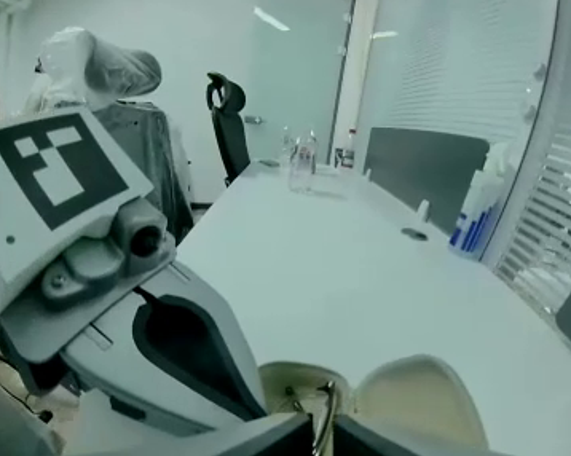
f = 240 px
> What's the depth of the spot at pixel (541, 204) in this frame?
307mm.
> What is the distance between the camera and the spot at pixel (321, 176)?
1100mm.
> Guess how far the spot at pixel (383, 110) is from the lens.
1080mm.
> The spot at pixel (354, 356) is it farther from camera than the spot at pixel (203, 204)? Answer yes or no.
No.
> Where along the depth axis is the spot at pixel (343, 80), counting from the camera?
2024mm.
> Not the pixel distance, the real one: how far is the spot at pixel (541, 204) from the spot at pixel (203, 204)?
2817mm.
